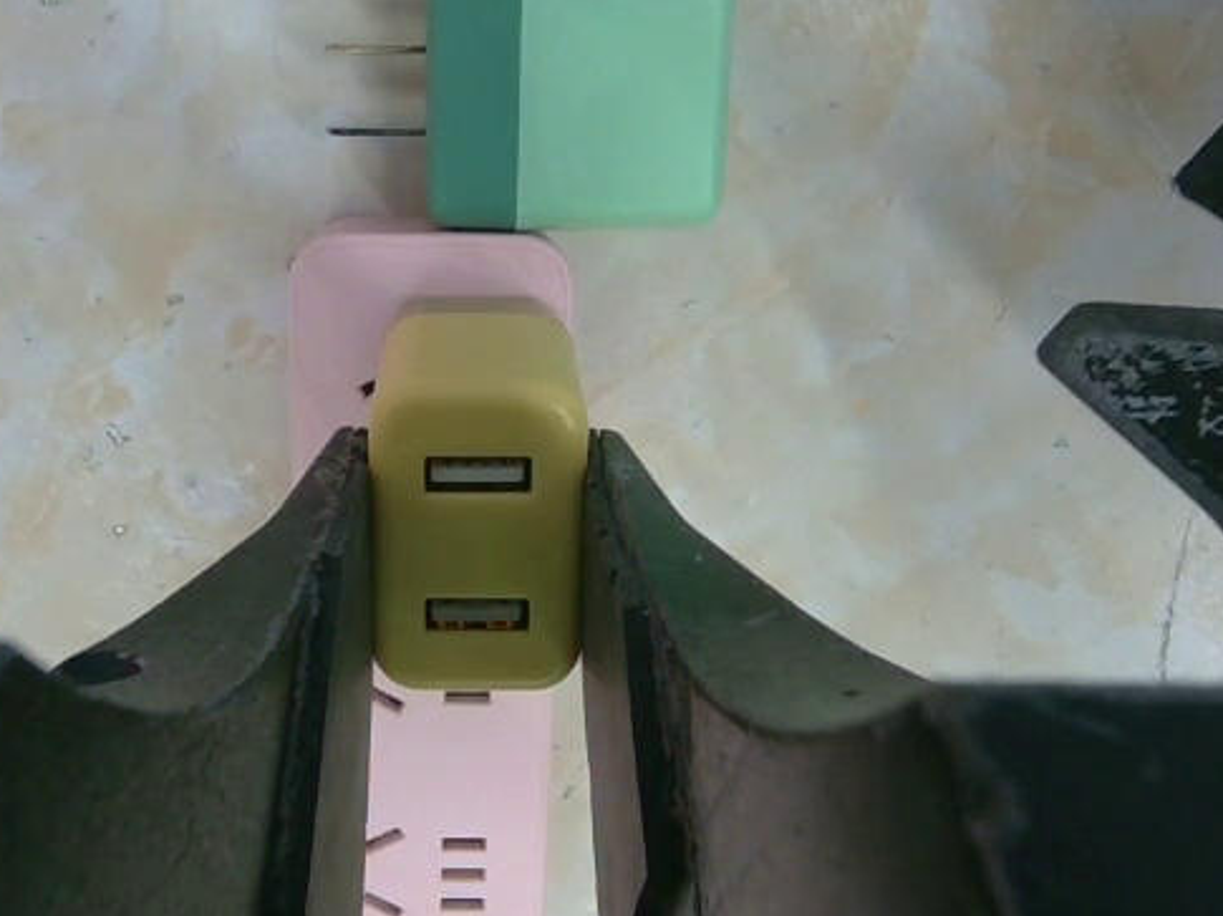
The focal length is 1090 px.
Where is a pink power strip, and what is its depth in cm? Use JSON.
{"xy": [455, 861], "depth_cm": 19.1}
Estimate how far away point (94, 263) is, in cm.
19.3
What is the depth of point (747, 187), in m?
0.191
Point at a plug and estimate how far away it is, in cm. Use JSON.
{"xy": [477, 407], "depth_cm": 12.3}
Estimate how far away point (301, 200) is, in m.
0.191
